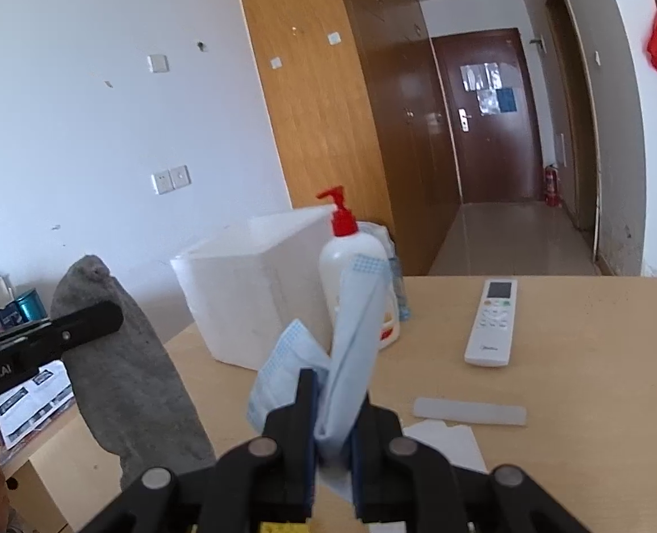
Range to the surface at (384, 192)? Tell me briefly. About 172 cm.
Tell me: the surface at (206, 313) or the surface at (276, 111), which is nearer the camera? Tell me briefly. the surface at (206, 313)
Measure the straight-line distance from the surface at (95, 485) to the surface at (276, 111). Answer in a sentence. They're about 187 cm apart.
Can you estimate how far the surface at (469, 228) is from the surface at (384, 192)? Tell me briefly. Close to 164 cm.
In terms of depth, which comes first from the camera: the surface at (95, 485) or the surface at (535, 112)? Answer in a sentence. The surface at (95, 485) is in front.
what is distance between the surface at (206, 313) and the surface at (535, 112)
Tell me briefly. Roughly 402 cm in a straight line.
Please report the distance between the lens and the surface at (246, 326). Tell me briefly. Close to 39 cm.
